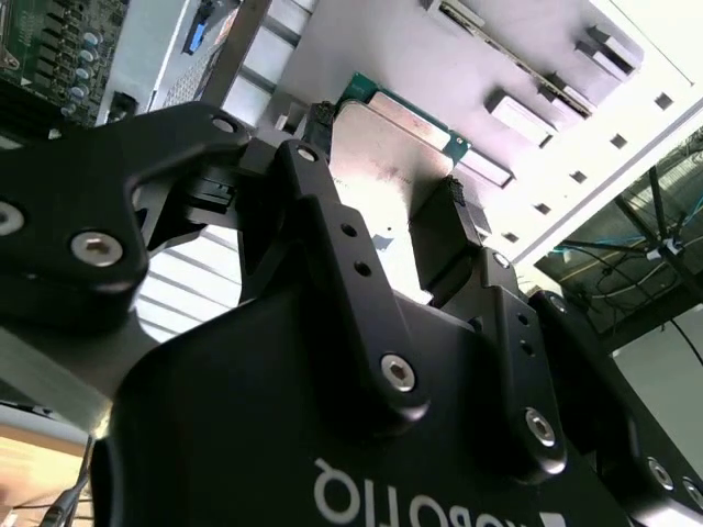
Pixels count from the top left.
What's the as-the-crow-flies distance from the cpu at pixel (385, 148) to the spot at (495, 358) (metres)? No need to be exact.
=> My estimate is 0.08 m.
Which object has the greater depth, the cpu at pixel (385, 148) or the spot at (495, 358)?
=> The cpu at pixel (385, 148) lies farther out.
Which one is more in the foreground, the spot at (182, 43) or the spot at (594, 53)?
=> The spot at (182, 43), I think.
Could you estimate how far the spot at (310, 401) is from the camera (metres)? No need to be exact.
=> I'd estimate 0.07 m.
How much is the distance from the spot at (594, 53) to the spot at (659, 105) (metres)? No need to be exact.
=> approx 0.10 m
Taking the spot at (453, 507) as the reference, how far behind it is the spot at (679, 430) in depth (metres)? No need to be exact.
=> 1.00 m farther.
